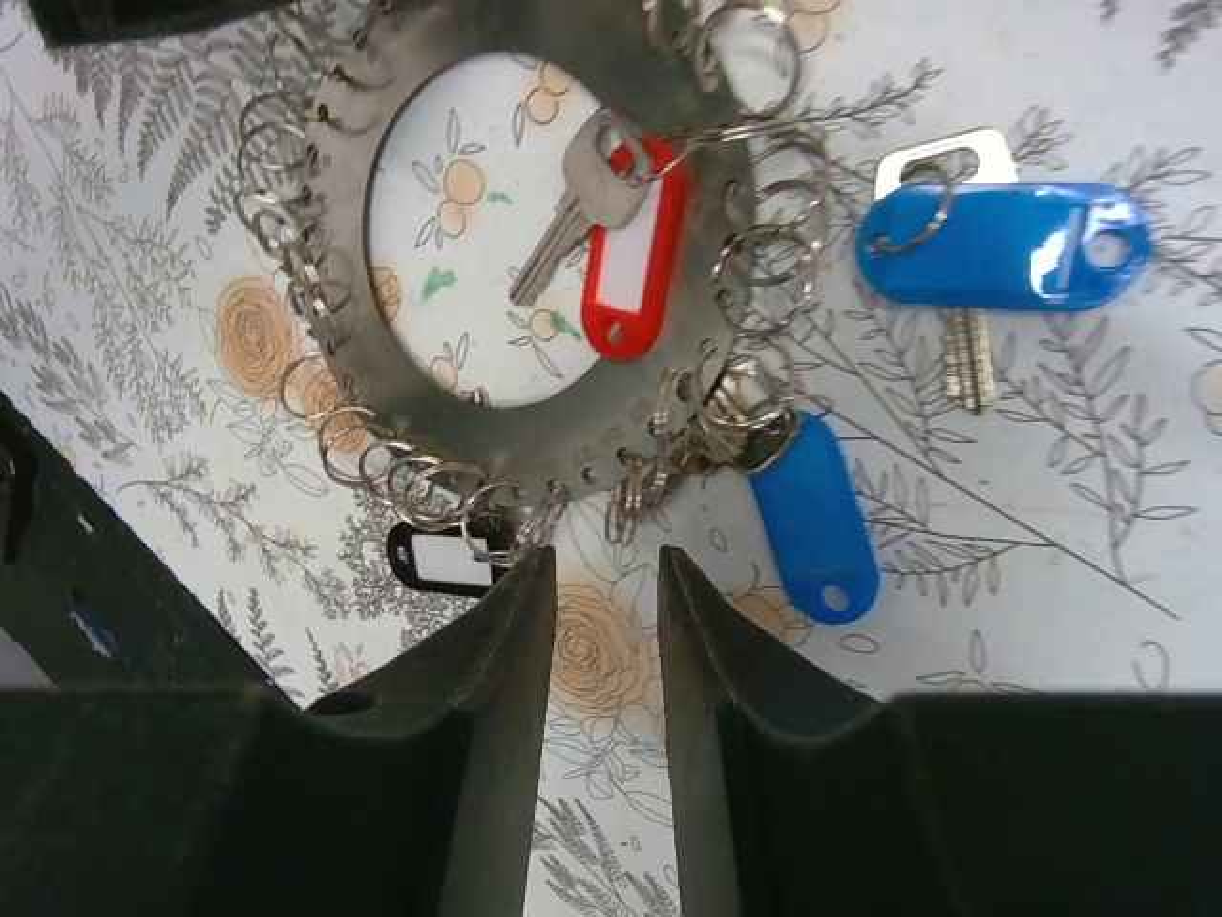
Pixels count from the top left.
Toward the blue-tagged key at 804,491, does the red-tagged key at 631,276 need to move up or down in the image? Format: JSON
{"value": "down"}
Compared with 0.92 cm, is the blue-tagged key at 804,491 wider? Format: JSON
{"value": true}
